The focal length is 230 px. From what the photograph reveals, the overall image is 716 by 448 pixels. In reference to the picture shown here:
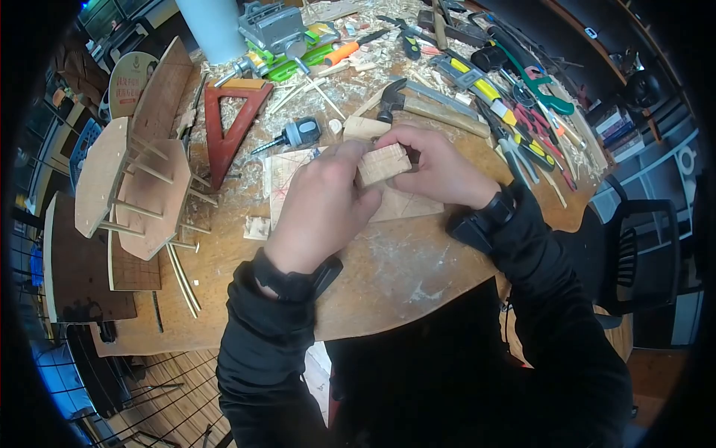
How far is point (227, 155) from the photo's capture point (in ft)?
0.978

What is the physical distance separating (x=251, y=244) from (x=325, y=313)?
0.136 metres

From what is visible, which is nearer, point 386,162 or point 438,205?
point 386,162

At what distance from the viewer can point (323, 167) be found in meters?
0.198

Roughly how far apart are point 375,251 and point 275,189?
0.514 ft

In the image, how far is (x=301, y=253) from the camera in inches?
7.65

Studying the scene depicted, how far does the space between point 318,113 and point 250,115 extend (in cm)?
11.1

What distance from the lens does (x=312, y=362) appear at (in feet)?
2.982

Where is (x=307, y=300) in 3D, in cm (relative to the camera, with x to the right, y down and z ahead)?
(-5.3, 7.4, 22.0)

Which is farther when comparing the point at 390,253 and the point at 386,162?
the point at 390,253

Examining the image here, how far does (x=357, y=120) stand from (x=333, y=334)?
0.937ft

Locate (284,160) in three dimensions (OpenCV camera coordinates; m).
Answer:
(-0.106, -0.092, 0.299)

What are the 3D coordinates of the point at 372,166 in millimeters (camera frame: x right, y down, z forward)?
(14, -68, 254)

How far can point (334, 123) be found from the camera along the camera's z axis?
0.307m

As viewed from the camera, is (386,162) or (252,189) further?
(252,189)

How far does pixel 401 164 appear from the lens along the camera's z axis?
0.260 meters

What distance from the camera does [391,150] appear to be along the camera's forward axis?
25.8 cm

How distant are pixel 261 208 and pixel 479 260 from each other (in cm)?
31.6

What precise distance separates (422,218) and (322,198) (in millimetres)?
158

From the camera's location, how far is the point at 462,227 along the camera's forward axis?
256 millimetres

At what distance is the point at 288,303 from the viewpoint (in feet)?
0.664
